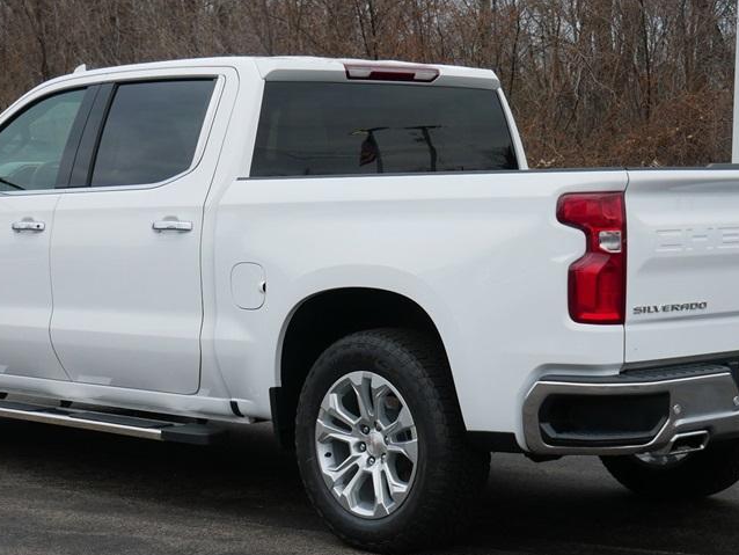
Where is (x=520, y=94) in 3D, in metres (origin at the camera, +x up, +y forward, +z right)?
(2.76, 24.23, 2.28)

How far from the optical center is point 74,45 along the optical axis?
112 ft

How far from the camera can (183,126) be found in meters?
7.14

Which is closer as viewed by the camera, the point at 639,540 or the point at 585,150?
the point at 639,540

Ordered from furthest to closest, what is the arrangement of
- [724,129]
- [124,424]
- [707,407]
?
[724,129] > [124,424] > [707,407]

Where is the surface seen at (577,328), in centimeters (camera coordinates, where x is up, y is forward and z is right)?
(-17, 550, 71)

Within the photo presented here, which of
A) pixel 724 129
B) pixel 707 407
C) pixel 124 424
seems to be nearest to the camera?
pixel 707 407

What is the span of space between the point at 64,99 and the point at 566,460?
3101 mm

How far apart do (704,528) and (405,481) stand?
1.35 meters

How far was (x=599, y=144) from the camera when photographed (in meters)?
22.8

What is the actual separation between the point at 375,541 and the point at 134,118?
7.96 ft

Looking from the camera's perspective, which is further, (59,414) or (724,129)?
(724,129)

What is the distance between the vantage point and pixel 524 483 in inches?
297

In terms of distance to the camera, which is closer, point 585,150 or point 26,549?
point 26,549

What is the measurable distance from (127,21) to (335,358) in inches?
1089

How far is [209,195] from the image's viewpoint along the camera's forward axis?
22.2 feet

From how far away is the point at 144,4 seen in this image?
1261 inches

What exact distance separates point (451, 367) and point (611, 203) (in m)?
0.89

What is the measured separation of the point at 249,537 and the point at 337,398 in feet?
2.35

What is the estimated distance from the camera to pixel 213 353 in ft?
22.0

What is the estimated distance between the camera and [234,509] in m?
7.01

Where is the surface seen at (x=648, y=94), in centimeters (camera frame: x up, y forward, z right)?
(260, 2291, 396)

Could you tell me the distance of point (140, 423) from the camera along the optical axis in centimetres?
694
